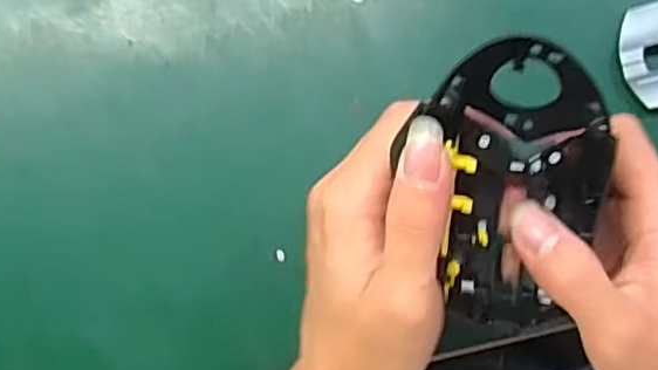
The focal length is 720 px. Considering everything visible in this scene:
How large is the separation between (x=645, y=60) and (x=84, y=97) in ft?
0.912

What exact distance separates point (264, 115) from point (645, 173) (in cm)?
19.0

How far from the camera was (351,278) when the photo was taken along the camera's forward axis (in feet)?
0.861

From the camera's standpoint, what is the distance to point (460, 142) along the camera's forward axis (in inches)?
10.75

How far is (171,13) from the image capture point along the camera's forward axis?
375mm

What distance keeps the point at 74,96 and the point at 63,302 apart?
0.101m

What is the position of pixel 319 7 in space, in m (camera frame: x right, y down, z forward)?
(-0.003, -0.088, 0.370)

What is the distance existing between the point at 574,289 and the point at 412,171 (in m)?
0.072

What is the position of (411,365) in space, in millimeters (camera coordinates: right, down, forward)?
(32, 69, 271)

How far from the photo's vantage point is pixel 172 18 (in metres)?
0.375

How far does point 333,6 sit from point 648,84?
0.164 m

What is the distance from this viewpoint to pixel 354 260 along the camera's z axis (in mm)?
264

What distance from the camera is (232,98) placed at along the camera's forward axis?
37.2 centimetres

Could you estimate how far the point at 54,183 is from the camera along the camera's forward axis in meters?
0.378

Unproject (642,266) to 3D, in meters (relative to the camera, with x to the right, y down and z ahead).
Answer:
(0.118, 0.031, 0.257)

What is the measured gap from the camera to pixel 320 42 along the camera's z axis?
0.371m

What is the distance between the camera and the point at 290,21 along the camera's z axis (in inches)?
14.60
